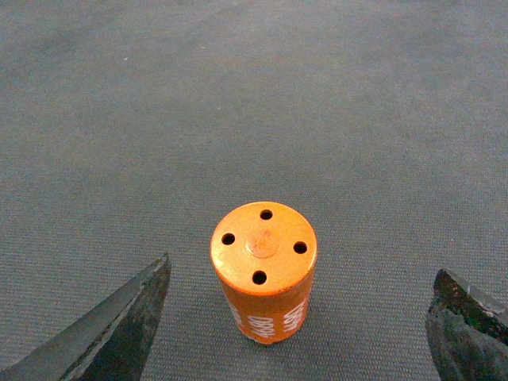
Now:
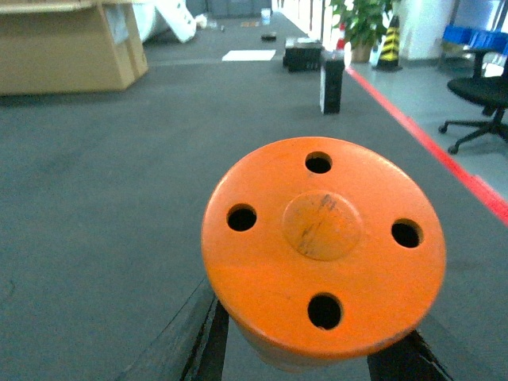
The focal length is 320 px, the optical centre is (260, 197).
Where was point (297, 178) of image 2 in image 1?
moved
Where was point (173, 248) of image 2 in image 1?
[216, 179]
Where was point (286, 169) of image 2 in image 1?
moved
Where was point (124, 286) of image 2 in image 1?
[139, 232]
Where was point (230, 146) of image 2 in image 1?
[301, 34]
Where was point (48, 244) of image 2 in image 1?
[40, 152]
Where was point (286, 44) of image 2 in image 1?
out of view
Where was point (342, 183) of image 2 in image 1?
moved
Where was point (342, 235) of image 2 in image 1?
moved
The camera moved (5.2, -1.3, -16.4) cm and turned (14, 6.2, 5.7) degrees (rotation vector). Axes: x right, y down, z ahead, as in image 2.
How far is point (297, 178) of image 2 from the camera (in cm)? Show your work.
In image 1: it moved, so can't triangulate
Depth ≈ 6.8 cm
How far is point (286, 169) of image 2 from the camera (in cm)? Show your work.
In image 1: it moved, so can't triangulate
Depth ≈ 6.9 cm
